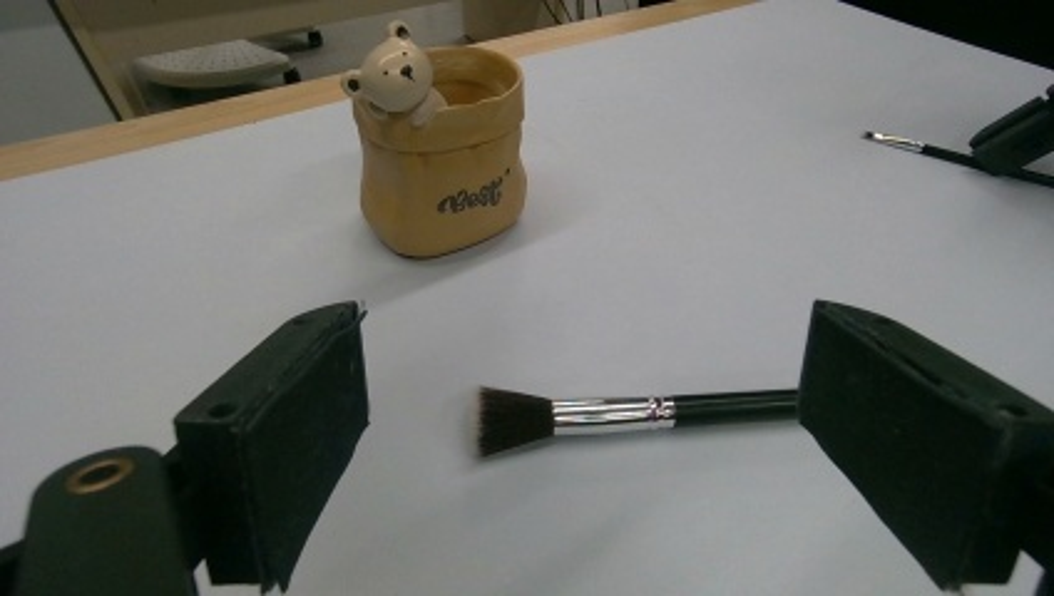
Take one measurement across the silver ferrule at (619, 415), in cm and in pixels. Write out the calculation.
Actual size ≈ 4.5 cm
Opposite edges: (555, 415), (674, 415)
Size in the image = 674 - 555 = 119 px
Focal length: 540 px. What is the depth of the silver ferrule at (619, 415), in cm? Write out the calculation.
Distance from the camera = focal length × actual size / size in the image = 540 × 4.5 / 119 = 20.4 cm
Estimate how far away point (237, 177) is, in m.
0.32
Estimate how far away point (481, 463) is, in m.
0.20
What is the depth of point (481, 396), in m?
0.20
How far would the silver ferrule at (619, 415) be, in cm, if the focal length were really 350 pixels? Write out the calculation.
Distance from the camera = focal length × actual size / size in the image = 350 × 4.5 / 119 = 13.2 cm
